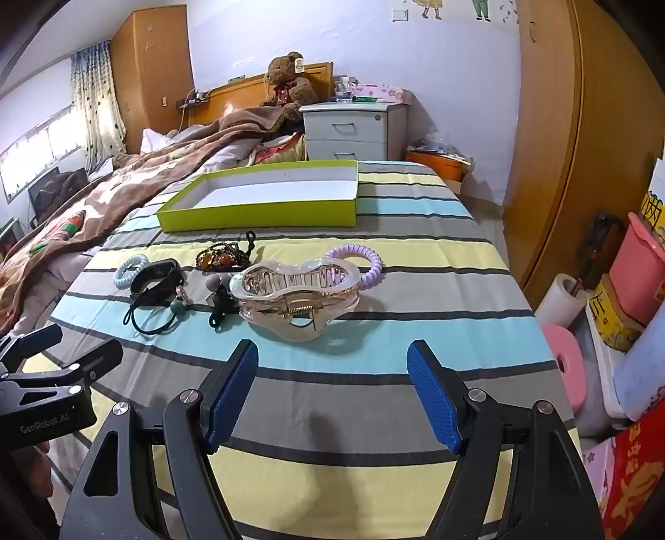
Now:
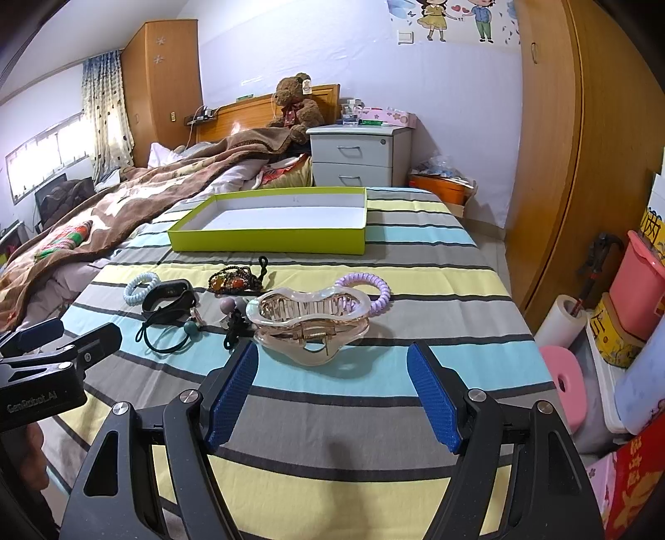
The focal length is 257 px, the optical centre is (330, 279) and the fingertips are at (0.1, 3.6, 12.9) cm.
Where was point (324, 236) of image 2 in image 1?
[313, 208]
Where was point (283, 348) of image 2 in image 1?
[269, 323]
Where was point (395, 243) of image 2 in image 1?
[388, 215]
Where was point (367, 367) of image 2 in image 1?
[357, 343]
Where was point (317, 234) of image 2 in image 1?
[306, 206]
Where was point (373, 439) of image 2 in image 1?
[362, 420]
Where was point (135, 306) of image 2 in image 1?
[124, 290]
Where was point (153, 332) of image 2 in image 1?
[141, 313]
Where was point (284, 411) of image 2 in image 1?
[269, 391]
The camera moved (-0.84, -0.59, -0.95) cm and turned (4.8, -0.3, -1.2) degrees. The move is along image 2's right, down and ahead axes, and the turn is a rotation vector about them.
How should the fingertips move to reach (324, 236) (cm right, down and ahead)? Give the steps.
Match in image 1: (313, 208)
Lens distortion: small
Without the rotation = (313, 208) rotated by (-4.8, 0.3, 1.2) degrees = (316, 230)
Disparity in x = 316 - 324 = -8 px, too small to triangulate
Depth by eye ≈ 28.3 cm
Right of the camera = (x - centre x) × depth / focal length = (324 - 330) × 28.3 / 257 = -0.7 cm
Down from the camera = (y - centre y) × depth / focal length = (236 - 279) × 28.3 / 257 = -4.7 cm
Offset = (right, down, depth) - fingertips = (-0.7, -4.7, 28.3) - (0.1, 3.6, 12.9) = (-0.8, -8.3, 15.4) cm
Between the fingers? no
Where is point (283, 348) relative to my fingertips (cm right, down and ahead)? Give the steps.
Match in image 1: (269, 323)
Lens distortion: small
Without the rotation = (269, 323) rotated by (-4.8, 0.3, 1.2) degrees = (268, 344)
Disparity in x = 268 - 283 = -15 px
Pixels from centre = 268 - 330 = -62 px
Depth = (focal length × move right - pixels from centre × move ahead) / disparity = (257 × (-0.84) - (-62) × (-0.95)) / (-15) = (-215.88 - 58.9) / (-15) = -274.78 / (-15) = 18.3 cm
Right of the camera ≈ -3.5 cm
Down from the camera ≈ 5.1 cm
Offset = (right, down, depth) - fingertips = (-3.5, 5.1, 18.3) - (0.1, 3.6, 12.9) = (-3.6, 1.5, 5.4) cm
Between the fingers? no
